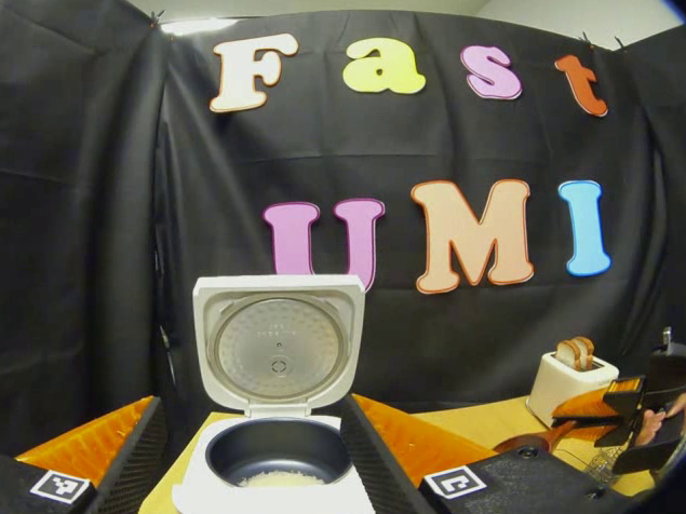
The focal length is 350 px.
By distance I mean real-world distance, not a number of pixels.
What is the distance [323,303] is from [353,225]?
0.397 meters

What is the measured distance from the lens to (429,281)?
795 mm

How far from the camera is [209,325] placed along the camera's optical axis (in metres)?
0.422

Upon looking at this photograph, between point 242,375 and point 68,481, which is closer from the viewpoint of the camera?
point 68,481

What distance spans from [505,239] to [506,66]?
57.0 cm

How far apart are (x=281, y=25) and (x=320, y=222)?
2.374 ft

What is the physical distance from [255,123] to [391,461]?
92.9cm

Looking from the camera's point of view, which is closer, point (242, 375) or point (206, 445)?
point (206, 445)

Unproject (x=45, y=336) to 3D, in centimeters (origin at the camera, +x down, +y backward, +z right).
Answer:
(16.7, -41.6, -49.5)

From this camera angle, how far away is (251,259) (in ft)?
2.800

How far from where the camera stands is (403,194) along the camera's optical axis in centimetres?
79.3

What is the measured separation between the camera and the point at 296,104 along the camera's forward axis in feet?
2.750

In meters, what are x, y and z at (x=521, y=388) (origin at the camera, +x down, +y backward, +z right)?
(0.405, -0.821, 0.530)

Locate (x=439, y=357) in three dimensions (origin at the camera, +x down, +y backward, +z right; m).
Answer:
(0.280, -0.815, 0.253)

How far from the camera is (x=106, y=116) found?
585mm

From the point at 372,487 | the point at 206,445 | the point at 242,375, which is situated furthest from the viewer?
the point at 242,375

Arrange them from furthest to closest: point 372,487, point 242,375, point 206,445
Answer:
point 242,375 → point 206,445 → point 372,487

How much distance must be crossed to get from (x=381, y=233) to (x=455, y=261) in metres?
0.193

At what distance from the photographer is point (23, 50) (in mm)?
295

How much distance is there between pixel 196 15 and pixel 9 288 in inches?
43.79

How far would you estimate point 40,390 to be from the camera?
0.380 meters

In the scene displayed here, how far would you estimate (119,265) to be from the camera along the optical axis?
0.640m

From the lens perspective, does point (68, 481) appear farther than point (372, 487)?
No
